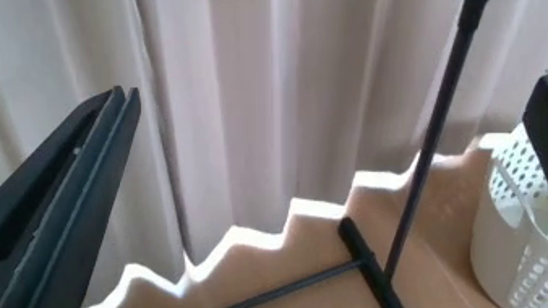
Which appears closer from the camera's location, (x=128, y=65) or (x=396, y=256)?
(x=128, y=65)

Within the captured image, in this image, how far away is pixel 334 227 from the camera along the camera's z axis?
1393mm

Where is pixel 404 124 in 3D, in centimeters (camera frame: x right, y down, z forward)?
(31.6, -7.5, 128.4)

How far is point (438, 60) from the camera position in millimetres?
1142

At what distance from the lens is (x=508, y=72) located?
1.280 metres

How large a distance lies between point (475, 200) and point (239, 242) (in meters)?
0.656

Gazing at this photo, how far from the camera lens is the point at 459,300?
1.257 metres

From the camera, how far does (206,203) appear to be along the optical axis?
1.183m

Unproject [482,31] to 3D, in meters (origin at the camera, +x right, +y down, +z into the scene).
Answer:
(0.456, -0.270, 1.136)

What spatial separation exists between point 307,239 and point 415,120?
40.4 cm

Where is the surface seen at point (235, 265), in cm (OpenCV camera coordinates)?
(-9.3, 26.8, 131.7)

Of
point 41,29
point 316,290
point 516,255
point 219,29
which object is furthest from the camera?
point 316,290

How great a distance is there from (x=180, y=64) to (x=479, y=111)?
84.1cm

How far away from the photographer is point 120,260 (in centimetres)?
122.9

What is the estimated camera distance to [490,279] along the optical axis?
47.27 inches

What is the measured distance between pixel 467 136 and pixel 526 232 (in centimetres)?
47.2

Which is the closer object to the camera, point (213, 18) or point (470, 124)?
point (213, 18)

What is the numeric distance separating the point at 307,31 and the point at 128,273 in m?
0.716

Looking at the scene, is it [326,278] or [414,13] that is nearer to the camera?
[414,13]

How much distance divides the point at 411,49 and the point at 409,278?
21.99 inches

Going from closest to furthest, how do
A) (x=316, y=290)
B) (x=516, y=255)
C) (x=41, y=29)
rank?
(x=41, y=29) → (x=516, y=255) → (x=316, y=290)

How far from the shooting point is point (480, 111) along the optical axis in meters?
1.355

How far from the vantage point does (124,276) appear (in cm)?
127.3
